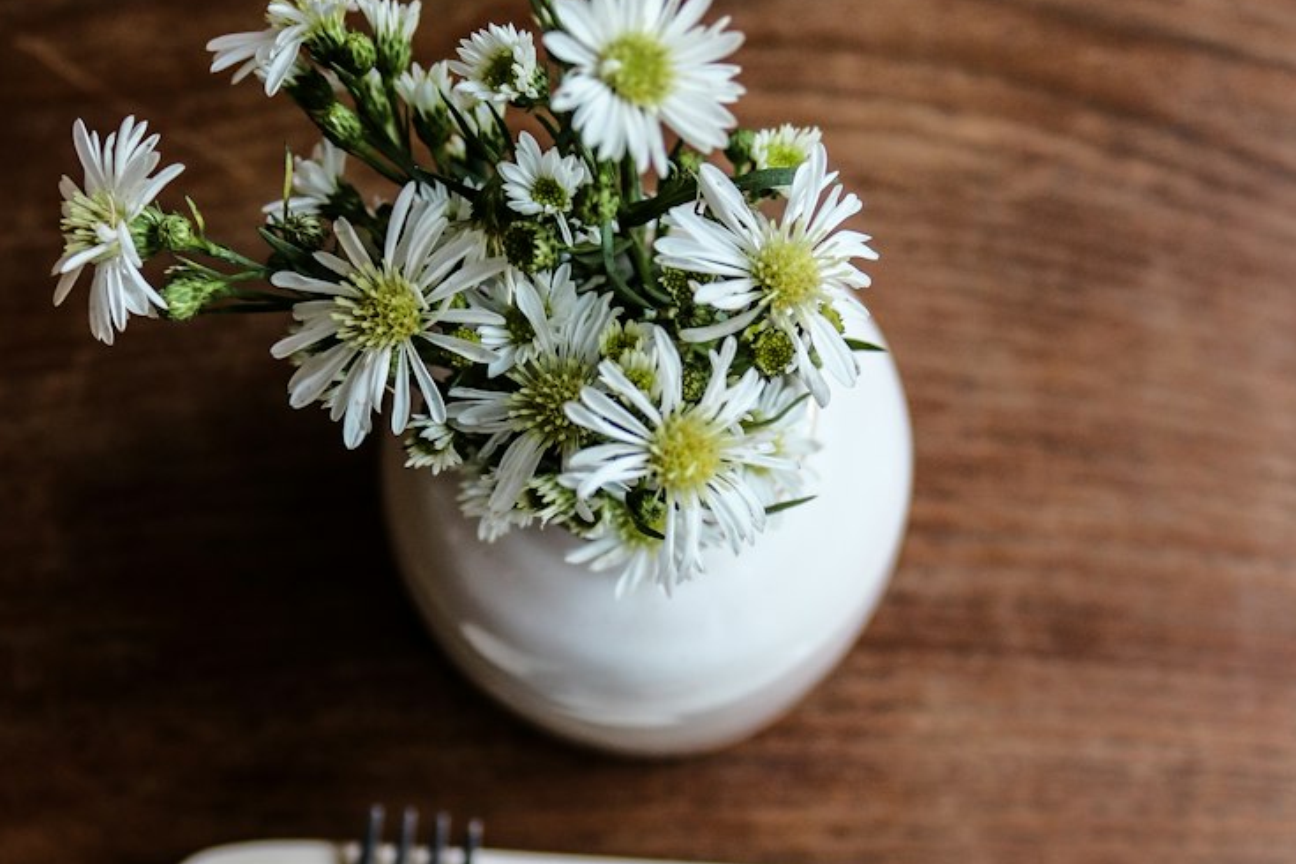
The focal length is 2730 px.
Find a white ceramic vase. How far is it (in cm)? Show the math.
Location: (648, 630)
Edge pixels: (441, 646), (896, 545)
Size in pixels = sqrt((896 - 441)^2 + (646 - 545)^2) = 466 px
Physical size ≈ 7.2 cm
Distance from the camera = focal length * physical size / size in pixels = 2730 * 7.2 / 466 = 42.2 cm
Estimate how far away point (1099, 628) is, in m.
0.50
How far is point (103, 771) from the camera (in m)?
0.51
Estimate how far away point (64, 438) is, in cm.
50.8
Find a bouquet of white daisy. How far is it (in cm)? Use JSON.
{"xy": [524, 217], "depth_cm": 34.0}
